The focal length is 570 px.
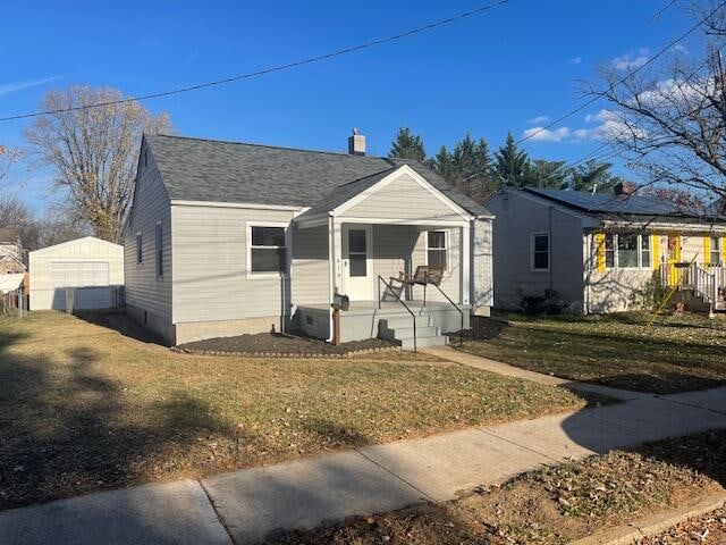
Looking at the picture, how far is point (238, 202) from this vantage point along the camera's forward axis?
1285 centimetres

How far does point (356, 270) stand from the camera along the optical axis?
14.8m

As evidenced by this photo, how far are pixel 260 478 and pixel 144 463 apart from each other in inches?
41.4

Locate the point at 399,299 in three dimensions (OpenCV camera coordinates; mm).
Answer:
(940, 680, 14609)

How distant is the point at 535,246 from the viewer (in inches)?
790

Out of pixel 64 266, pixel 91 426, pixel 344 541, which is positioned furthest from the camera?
pixel 64 266

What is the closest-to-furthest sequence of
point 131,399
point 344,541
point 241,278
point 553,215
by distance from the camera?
point 344,541, point 131,399, point 241,278, point 553,215

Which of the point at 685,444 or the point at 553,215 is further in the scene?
the point at 553,215

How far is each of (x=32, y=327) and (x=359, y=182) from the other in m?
11.0

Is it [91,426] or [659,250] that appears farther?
[659,250]

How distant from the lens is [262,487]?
14.4 ft

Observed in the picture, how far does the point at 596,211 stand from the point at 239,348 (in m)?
12.2

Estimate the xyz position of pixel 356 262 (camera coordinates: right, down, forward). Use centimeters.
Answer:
(-16, -25, 1477)

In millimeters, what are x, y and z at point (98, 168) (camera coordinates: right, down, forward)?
(-20741, -8128, 44844)

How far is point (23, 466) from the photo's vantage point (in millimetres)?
4789

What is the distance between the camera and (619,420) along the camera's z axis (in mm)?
6406

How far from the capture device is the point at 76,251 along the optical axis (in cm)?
2703

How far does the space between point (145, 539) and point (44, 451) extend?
2263mm

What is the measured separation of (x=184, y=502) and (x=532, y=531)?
7.90ft

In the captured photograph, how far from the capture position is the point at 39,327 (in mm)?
17141

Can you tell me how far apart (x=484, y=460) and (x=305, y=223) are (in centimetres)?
896

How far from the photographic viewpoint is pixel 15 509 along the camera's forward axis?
3945 millimetres

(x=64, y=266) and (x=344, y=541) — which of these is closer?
(x=344, y=541)
